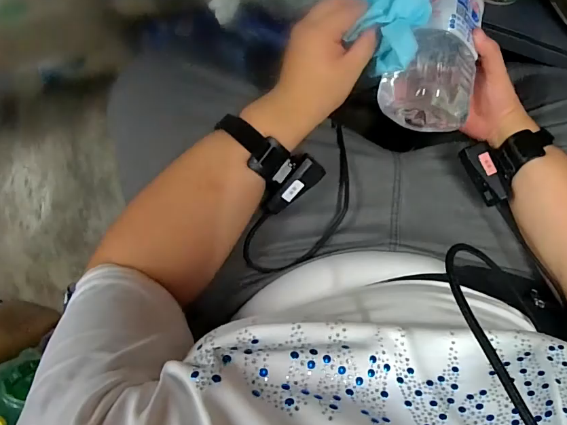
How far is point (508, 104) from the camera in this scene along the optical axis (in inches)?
15.63

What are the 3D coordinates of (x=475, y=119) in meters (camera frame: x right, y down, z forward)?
(0.209, -0.110, 0.427)

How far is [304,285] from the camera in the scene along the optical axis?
0.40m

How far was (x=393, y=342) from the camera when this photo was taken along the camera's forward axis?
247 millimetres

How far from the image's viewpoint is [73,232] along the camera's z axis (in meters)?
1.14

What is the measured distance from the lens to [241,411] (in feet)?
0.62

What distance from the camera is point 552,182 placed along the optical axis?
14.47 inches

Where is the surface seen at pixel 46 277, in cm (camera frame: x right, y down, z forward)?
(-76.1, 16.8, 115.5)

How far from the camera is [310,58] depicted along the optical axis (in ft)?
1.18

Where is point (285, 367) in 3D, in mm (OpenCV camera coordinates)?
(-1, 84, 219)

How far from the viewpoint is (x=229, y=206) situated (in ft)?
1.32

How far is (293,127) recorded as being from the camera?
39.7cm
